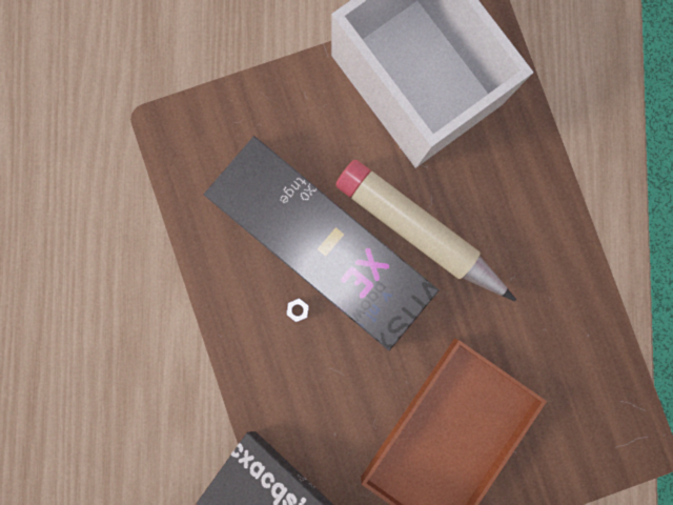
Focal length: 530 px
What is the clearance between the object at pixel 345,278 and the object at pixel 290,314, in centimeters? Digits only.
1
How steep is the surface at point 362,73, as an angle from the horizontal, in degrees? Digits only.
90
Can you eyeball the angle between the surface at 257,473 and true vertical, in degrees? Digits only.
68
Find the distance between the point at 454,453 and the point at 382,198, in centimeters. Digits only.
13
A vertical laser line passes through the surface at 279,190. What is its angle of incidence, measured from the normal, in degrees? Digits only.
0
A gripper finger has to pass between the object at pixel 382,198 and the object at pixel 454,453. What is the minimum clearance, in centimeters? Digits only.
3
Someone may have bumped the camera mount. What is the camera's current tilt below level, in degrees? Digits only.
87
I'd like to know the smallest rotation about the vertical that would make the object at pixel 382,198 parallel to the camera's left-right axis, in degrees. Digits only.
37
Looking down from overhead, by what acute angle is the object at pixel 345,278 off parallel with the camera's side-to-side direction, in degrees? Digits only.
40
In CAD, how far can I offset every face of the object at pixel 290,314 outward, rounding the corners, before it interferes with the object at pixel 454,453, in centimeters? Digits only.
7
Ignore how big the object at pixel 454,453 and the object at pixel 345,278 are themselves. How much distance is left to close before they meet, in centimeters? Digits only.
2
